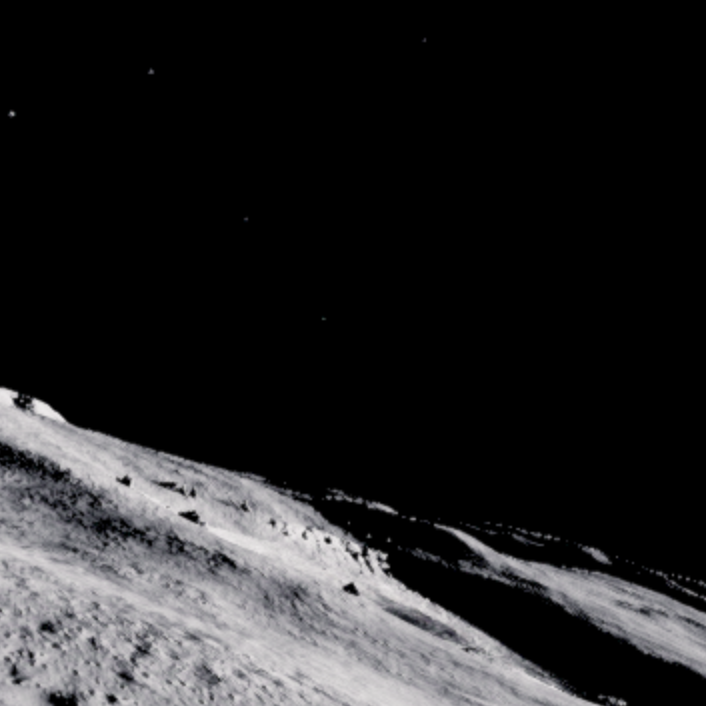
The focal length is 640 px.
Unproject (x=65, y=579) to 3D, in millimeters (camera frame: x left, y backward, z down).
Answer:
(12500, -28715, 10257)

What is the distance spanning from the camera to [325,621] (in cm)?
5596

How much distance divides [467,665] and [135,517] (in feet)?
145

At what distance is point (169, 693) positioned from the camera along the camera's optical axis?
1623 centimetres

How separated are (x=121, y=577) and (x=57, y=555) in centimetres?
499

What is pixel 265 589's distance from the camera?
61.1m

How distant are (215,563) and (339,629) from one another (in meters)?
17.0

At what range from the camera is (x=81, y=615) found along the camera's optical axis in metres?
21.1

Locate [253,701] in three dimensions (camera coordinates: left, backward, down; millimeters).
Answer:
(2764, -17831, 10051)

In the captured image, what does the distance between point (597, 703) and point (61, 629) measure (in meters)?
62.9

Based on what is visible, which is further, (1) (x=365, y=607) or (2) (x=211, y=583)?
(1) (x=365, y=607)

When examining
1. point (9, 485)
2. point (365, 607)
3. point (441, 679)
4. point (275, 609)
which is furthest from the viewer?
point (9, 485)

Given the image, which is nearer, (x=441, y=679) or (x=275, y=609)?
(x=441, y=679)

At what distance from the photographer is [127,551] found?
59.8 meters

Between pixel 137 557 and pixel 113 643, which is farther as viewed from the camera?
pixel 137 557

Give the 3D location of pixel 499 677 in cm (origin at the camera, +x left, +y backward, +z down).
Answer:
(-1317, -5434, 2944)

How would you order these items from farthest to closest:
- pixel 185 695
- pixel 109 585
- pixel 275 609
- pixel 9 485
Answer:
pixel 9 485
pixel 275 609
pixel 109 585
pixel 185 695

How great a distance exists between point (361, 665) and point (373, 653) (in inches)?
286

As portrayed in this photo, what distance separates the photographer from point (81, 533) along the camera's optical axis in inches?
2472

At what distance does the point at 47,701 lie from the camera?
13546 millimetres

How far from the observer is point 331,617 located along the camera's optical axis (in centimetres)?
5848

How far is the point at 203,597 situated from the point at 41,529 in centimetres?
1923

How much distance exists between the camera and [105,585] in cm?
3762
